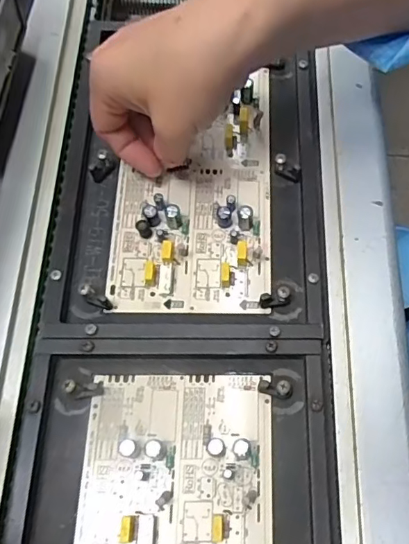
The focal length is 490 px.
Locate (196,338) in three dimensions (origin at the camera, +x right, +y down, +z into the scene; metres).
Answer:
(-0.004, 0.041, 0.292)

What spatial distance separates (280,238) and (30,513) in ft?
0.726

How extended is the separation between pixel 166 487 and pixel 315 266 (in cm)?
16.2

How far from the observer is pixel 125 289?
12.64 inches

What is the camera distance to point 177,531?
0.254 m

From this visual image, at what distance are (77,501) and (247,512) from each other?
0.093 meters

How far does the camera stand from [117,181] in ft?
1.162

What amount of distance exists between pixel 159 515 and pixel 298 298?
15.2 centimetres

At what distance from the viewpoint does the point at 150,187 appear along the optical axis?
0.351 metres

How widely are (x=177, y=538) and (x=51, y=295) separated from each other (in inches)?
6.29

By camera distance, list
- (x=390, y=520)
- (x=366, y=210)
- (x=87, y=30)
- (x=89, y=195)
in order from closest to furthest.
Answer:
(x=390, y=520)
(x=366, y=210)
(x=89, y=195)
(x=87, y=30)

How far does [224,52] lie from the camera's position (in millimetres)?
263

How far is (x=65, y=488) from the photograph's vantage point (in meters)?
0.272

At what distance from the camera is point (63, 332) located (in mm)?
300

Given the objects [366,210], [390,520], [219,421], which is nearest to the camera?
[390,520]

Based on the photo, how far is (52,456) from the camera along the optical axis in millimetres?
279

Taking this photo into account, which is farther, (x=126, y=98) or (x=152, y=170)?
(x=152, y=170)

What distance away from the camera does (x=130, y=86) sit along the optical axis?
283 millimetres

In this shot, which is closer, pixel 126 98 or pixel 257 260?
pixel 126 98

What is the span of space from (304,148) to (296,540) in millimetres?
260

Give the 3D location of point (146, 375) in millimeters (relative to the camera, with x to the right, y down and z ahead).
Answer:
(-33, 63, 294)

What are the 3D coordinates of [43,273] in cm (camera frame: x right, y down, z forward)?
(-10.2, 0.3, 33.3)

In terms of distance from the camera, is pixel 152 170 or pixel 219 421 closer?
pixel 219 421
